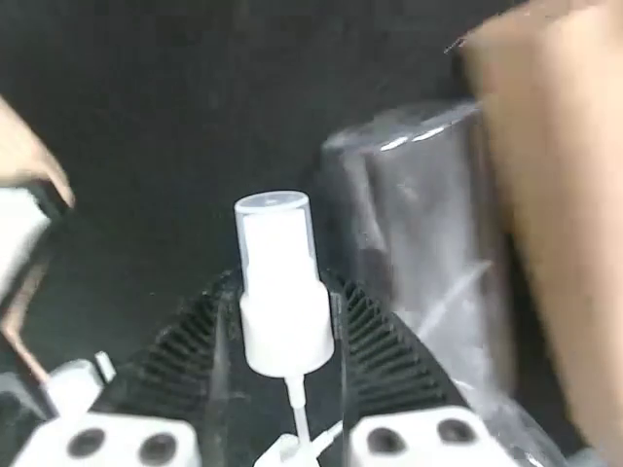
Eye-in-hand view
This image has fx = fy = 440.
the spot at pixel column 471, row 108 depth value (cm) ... 13.2
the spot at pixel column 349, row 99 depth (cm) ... 13.4
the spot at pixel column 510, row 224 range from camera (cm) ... 14.4
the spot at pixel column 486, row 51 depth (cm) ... 11.6
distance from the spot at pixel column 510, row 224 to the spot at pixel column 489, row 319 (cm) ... 3.5
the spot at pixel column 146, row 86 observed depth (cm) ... 13.5
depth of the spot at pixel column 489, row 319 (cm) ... 15.4
